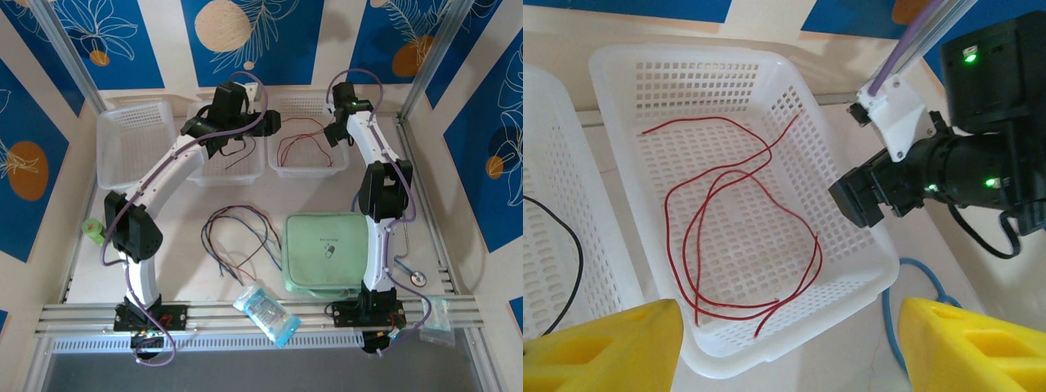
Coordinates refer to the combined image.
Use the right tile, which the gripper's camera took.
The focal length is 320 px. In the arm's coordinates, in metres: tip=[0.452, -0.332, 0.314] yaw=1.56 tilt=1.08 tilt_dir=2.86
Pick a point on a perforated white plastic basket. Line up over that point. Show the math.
Perforated white plastic basket: pixel (850, 286)
Spot straight below the gripper: (659, 373)
Gap right in the image ~ 0.181 m
Gap up in the image ~ 0.089 m
Image right, in the arm's axes = (cos(yaw), sin(yaw)) = (cos(1.56), sin(1.56)) = (0.011, 1.000)
Image up, in the arm's axes = (-sin(yaw), cos(yaw)) = (-1.000, 0.011)
Move = gap right * image right + gap up * image up = 0.181 * (0.011, 1.000) + 0.089 * (-1.000, 0.011) = (-0.087, 0.182) m
Goal = tip + move = (0.452, -0.332) + (-0.087, 0.182) = (0.365, -0.150) m
Length of the move = sqrt((-0.087)**2 + 0.182**2) = 0.202 m
Already lined up (within 0.02 m)? 0.202 >= 0.02, so no
